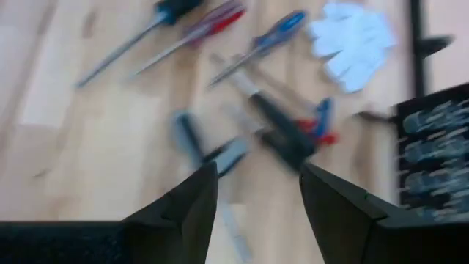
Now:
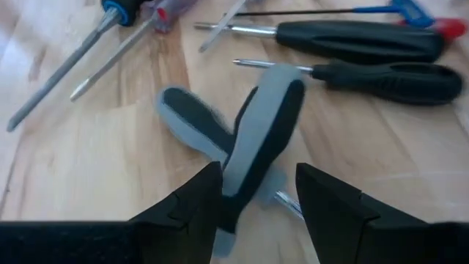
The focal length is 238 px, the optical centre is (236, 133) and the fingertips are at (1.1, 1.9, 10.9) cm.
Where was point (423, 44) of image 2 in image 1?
[304, 145]
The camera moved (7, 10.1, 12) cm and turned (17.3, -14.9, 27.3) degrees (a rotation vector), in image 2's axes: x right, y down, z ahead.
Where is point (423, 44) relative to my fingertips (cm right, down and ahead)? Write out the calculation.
Same point in image 1: (304, 145)
Lens distortion: small
Without the rotation = (304, 145) rotated by (-17.3, 14.9, -27.3) degrees = (397, 168)
Disparity in y = 168 − 44 = 124 px
Pixels from centre = 168 − 133 = 35 px
Depth = (focal length × move down − pixels from centre × move ahead) / disparity = (238 × 10.1 − 35 × 12) / 124 = (2403.8 − 420) / 124 = 1983.8 / 124 = 16.0 cm
Right of the camera ≈ 12.7 cm
Down from the camera ≈ -6.1 cm
From the fingertips = (right, down, depth) − fingertips = (12.7, -6.1, 16.0) − (1.1, 1.9, 10.9) = (11.6, -8.0, 5.1) cm
Between the fingers? no
